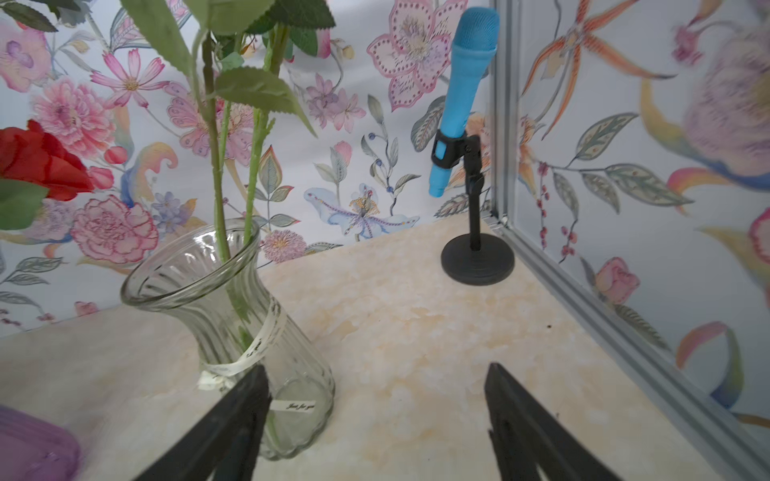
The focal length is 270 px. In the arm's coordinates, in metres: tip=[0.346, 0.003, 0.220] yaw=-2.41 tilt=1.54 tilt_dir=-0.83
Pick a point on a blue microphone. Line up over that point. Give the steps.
Blue microphone: pixel (474, 45)
Going straight down, the gripper lands: below the picture
Error right in the picture ≈ 0.129 m
Error up in the picture ≈ 0.285 m
Picture right, in the arm's axes = (cos(yaw), sin(yaw)) = (cos(-2.41), sin(-2.41)) = (-0.744, -0.668)
Picture up, in the arm's axes = (-sin(yaw), cos(yaw)) = (0.668, -0.744)
Move = error right × picture right + error up × picture up = 0.129 × (-0.744, -0.668) + 0.285 × (0.668, -0.744) = (0.094, -0.298) m
Target = tip + move = (0.346, 0.003) + (0.094, -0.298) = (0.440, -0.295) m
Length of the move = √(0.094² + (-0.298)²) = 0.312 m
Lined up to begin with (within 0.02 m)? 0.312 ≥ 0.02, so no
